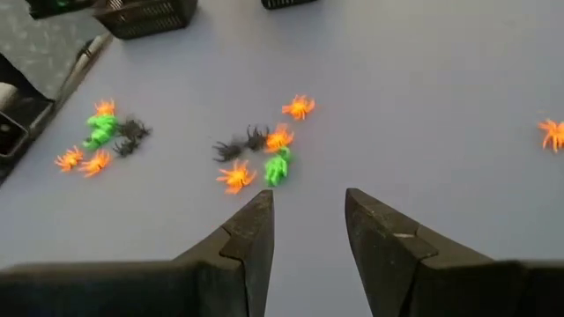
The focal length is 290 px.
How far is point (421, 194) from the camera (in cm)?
20.8
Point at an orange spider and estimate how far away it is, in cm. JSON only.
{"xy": [67, 162], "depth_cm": 31.2}
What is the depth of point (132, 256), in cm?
22.5
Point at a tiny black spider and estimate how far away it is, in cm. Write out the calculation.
Position in the image: (128, 146)
Opposite edges: (115, 151), (138, 144)
Size in the image = sqrt((138 - 115)**2 + (151 - 144)**2) = 24 px
Physical size ~ 2.5 cm
Distance = focal length * physical size / size in the image = 290 * 2.5 / 24 = 30.2 cm
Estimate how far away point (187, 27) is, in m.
0.462
